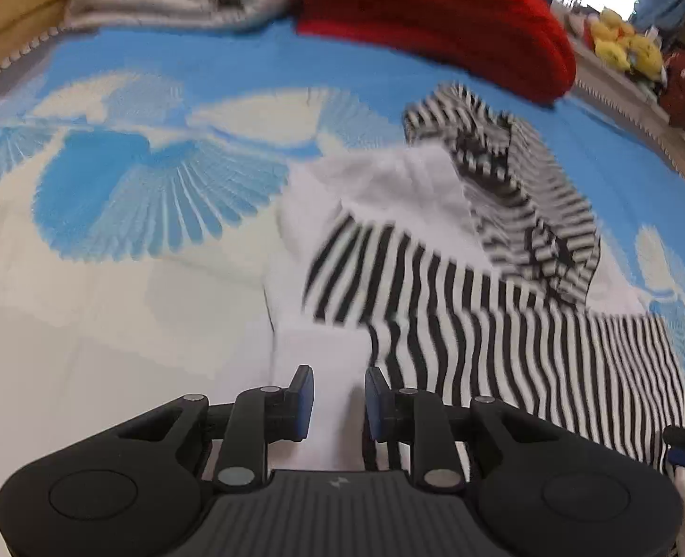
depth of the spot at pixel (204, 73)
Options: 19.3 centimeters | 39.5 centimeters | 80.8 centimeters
39.5 centimeters
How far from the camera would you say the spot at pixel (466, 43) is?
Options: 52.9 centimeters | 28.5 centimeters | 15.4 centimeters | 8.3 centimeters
52.9 centimeters
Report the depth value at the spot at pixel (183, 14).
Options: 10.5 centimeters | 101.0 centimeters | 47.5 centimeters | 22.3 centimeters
47.5 centimeters
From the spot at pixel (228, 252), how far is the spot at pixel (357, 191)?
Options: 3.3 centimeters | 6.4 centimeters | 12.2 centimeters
12.2 centimeters
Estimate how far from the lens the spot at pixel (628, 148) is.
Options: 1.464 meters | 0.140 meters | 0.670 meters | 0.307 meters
0.670 meters
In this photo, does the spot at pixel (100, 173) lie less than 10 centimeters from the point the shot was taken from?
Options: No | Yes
No
